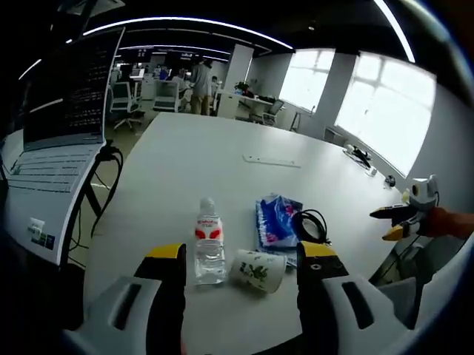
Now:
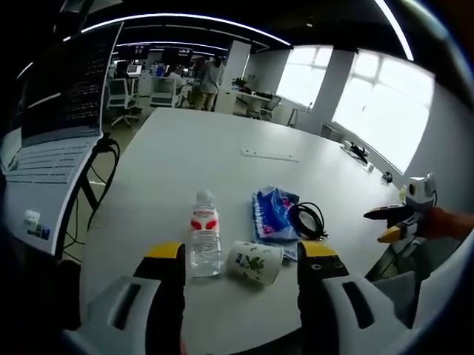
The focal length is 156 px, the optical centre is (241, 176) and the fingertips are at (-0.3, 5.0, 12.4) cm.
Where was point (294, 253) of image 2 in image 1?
[297, 260]
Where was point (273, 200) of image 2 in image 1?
[277, 207]
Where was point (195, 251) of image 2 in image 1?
[199, 260]
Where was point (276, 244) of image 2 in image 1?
[279, 252]
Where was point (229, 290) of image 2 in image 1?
[232, 297]
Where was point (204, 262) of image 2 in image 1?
[207, 271]
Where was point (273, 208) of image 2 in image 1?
[277, 216]
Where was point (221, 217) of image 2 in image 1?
[224, 226]
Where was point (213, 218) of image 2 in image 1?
[217, 227]
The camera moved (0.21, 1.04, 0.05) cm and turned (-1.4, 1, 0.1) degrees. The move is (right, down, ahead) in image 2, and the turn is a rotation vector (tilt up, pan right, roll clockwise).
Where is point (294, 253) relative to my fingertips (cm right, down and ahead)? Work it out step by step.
Match in image 1: (297, 260)
Lens distortion: too large to triangulate
Depth by eye ~ 28.6 cm
Right of the camera ~ 11.0 cm
Down from the camera ~ 16.2 cm
From the fingertips = (right, down, depth) - fingertips = (11.0, 16.2, 28.6) - (-0.3, 5.0, 12.4) = (11.3, 11.2, 16.2) cm
Between the fingers? no
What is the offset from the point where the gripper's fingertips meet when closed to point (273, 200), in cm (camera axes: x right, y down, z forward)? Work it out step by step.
Match in image 1: (277, 207)
Lens distortion: small
Corrected for the turn = (277, 207) rotated by (1.4, -1, -0.1) degrees = (274, 203)
Shift in y = 203 - 200 = 3 px, too small to triangulate
Depth by eye ~ 37.0 cm
Right of the camera ~ 7.7 cm
Down from the camera ~ 5.8 cm
From the fingertips = (right, down, depth) - fingertips = (7.7, 5.8, 37.0) - (-0.3, 5.0, 12.4) = (8.0, 0.8, 24.6) cm
Between the fingers? no
